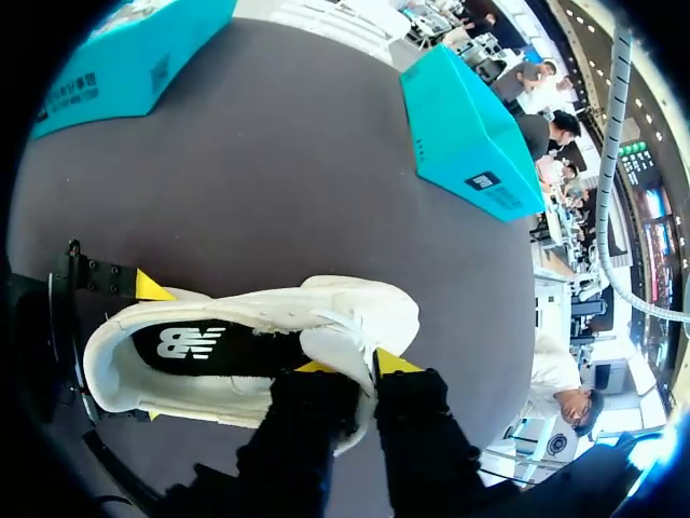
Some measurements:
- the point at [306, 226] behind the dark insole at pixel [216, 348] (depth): 3.7 inches
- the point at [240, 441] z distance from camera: 6.2 inches
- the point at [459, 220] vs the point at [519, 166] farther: The point at [519, 166]
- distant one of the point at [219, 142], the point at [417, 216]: The point at [417, 216]
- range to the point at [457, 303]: 14.2 inches
